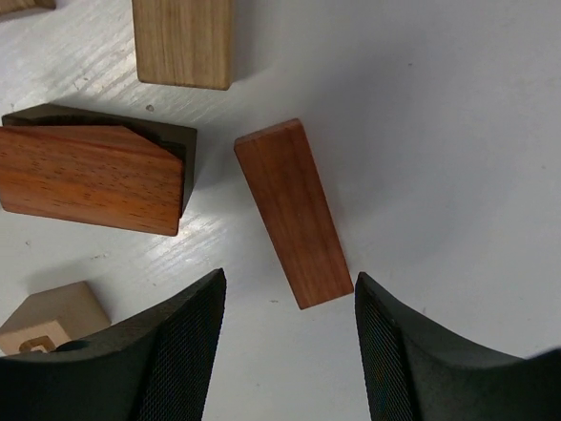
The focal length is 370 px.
Prompt: Which side of the tan cube seen at (x=51, y=316) needs a block so the tan block seen at (x=183, y=43) can't slide sideways into it, left or right, from the camera's view?
Response: right

Prompt: If the tan cube seen at (x=51, y=316) tows the long reddish-brown block seen at (x=293, y=212) behind it, which way is the pair heading in the image, left or right?
Response: left

Prompt: If a tool sweeps the tan block seen at (x=183, y=43) rightward in the camera image, does the tan block seen at (x=183, y=43) get closer to the long reddish-brown block seen at (x=293, y=212)?
Response: yes

